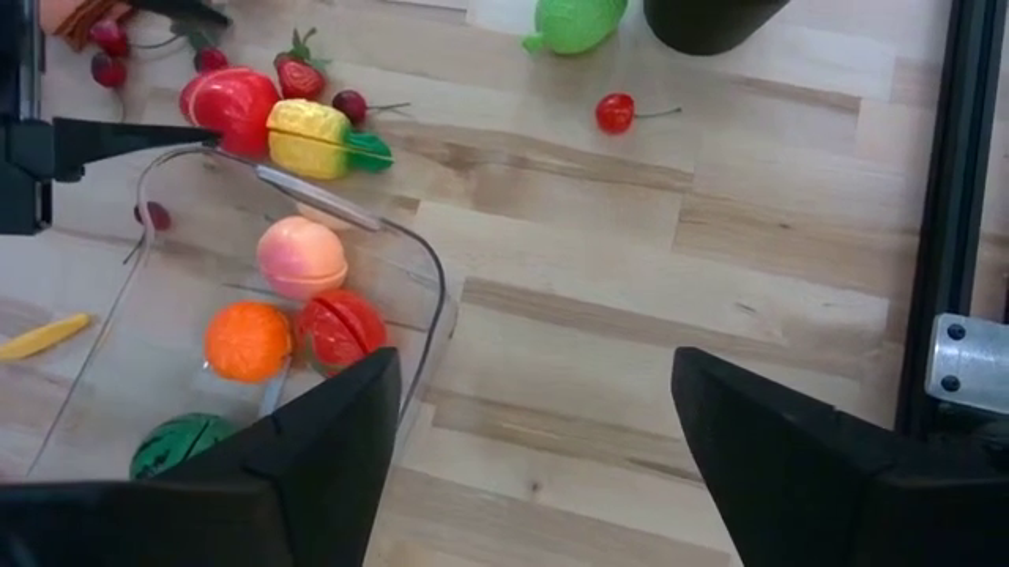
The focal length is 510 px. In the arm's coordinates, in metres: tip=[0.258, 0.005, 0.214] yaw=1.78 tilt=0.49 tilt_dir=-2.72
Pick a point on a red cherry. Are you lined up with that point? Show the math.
Red cherry: at (614, 112)
Going straight down, the gripper lands at: (557, 351)
Gap right in the image ~ 0.038 m
Gap up in the image ~ 0.154 m
Image right, in the arm's axes = (cos(yaw), sin(yaw)) = (cos(1.78), sin(1.78)) = (-0.208, 0.978)
Image up, in the arm's axes = (-sin(yaw), cos(yaw)) = (-0.978, -0.208)
Move = gap right * image right + gap up * image up = 0.038 * (-0.208, 0.978) + 0.154 * (-0.978, -0.208) = (-0.159, 0.005) m
Target = tip + move = (0.258, 0.005) + (-0.159, 0.005) = (0.099, 0.010) m
Distance to move = sqrt((-0.159)**2 + 0.005**2) = 0.159 m
Lined up (within 0.02 m)? 0.159 >= 0.02, so no
